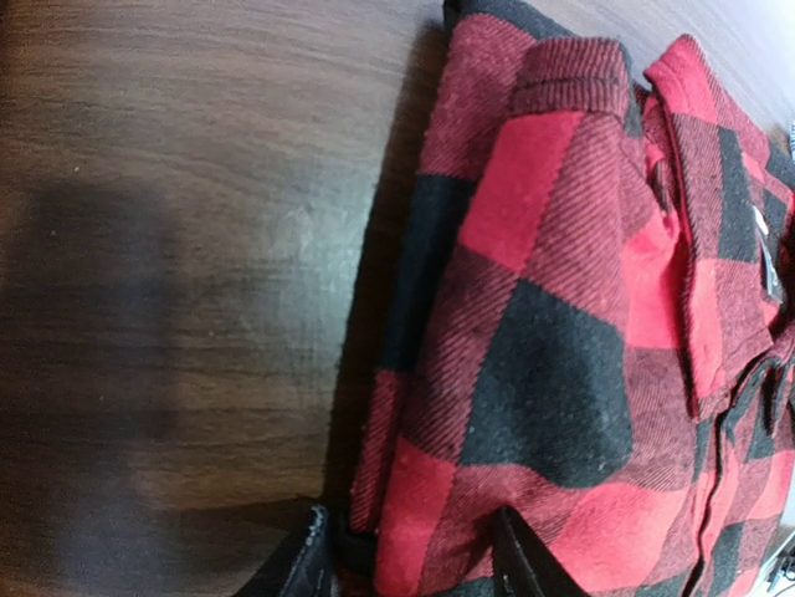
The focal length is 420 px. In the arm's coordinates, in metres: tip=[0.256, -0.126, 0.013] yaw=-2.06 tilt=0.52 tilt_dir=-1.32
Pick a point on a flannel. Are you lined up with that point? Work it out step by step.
Flannel: at (586, 372)
Spot straight below the gripper: (412, 527)
Error right in the image ~ 0.019 m
Error up in the image ~ 0.044 m
Image right, in the arm's axes = (cos(yaw), sin(yaw)) = (cos(-2.06), sin(-2.06)) = (-0.470, -0.883)
Image up, in the arm's axes = (-sin(yaw), cos(yaw)) = (0.883, -0.470)
Move = error right * image right + error up * image up = 0.019 * (-0.470, -0.883) + 0.044 * (0.883, -0.470) = (0.030, -0.037) m
Target = tip + move = (0.256, -0.126) + (0.030, -0.037) = (0.286, -0.163) m
Distance to move = sqrt(0.030**2 + (-0.037)**2) = 0.048 m
Lined up (within 0.02 m)? 0.048 >= 0.02, so no
